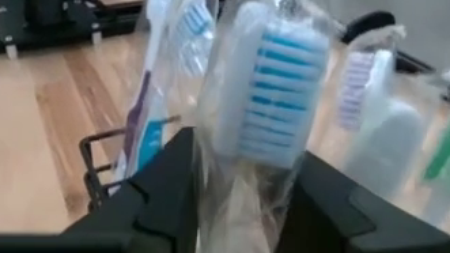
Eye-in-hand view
In the wrist camera view, aligning the jaws with the wrapped toothbrush at (272,89) takes a move of 0.2 inches to the right and 1.0 inches up.
